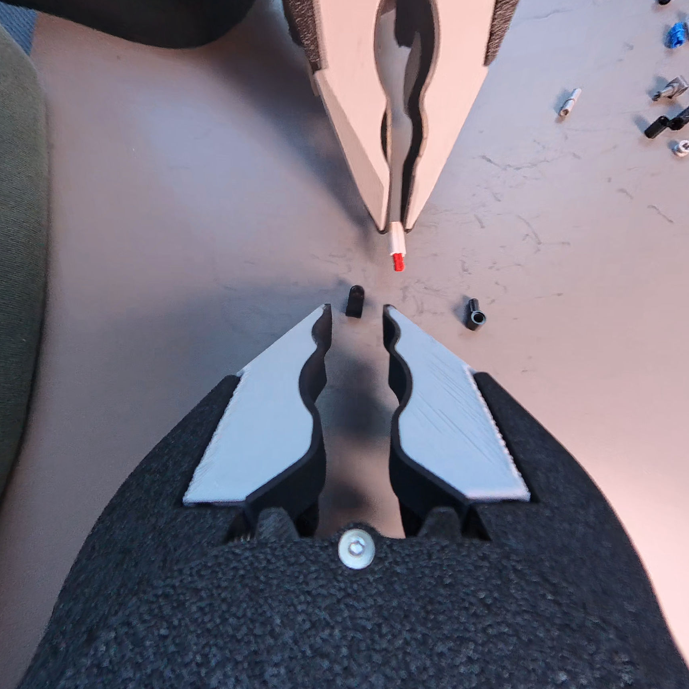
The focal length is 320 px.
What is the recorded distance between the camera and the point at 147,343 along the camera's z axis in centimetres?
16.6

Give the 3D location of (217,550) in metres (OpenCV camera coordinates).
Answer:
(-0.020, 0.033, 0.053)

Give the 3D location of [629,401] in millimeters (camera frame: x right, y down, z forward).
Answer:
(138, 28, 148)

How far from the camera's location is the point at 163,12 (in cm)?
18.3

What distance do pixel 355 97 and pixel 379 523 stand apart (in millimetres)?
175

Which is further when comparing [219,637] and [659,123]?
[659,123]

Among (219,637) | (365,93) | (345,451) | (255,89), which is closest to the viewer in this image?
(219,637)

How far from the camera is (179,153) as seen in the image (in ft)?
0.601

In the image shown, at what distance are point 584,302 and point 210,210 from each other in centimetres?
20.1

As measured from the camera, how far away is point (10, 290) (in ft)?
0.511

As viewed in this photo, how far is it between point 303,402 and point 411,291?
0.100 meters

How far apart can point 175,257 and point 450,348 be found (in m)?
0.149

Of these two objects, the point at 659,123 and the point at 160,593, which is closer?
the point at 160,593

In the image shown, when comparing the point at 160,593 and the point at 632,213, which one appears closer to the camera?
the point at 160,593

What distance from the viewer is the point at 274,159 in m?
0.180

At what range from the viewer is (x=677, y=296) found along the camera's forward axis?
0.155 meters

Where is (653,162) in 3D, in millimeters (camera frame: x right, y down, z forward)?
(172, -101, 168)

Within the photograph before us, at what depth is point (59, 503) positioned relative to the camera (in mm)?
154

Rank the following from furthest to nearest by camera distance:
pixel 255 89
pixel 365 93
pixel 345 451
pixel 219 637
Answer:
pixel 255 89, pixel 345 451, pixel 365 93, pixel 219 637

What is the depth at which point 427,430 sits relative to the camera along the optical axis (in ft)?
0.251

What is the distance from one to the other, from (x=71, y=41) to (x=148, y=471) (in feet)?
0.891

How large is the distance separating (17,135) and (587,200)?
29.3 cm

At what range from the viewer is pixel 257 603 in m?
0.047
